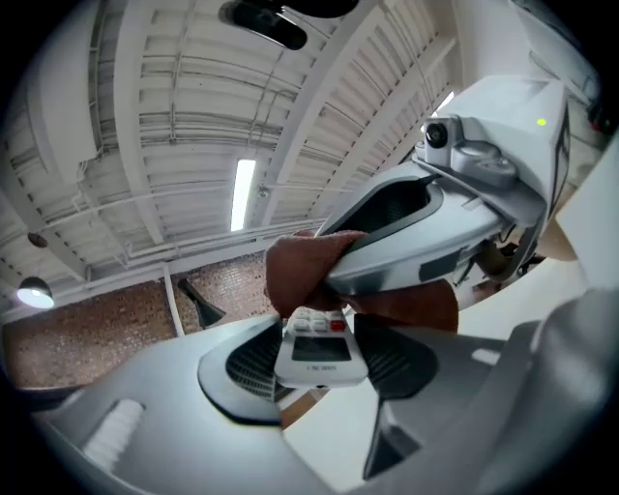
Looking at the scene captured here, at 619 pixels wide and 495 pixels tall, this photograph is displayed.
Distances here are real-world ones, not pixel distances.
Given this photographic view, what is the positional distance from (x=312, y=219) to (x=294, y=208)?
21.41 inches

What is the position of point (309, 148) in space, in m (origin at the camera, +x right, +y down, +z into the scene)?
(-0.075, -1.629, 2.234)

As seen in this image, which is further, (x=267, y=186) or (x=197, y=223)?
(x=197, y=223)

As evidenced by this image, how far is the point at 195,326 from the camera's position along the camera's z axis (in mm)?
1730

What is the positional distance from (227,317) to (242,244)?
1486 mm

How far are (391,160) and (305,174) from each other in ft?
8.665

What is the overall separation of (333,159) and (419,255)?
319.4cm

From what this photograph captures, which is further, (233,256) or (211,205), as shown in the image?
(233,256)

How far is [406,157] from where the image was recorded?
371.7 cm

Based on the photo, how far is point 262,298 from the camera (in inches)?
99.42

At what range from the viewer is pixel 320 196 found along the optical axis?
3.592 metres

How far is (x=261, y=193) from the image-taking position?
1.889m

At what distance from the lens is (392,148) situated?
10.624 ft

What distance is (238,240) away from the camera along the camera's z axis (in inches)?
104.01

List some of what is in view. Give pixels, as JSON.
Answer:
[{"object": "cloth", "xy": [303, 276]}, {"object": "white remote control", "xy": [320, 350]}]

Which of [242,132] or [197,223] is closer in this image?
[242,132]

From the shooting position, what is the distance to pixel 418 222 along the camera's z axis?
80mm

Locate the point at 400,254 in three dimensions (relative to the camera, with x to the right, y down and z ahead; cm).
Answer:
(5.0, 0.6, 7.7)
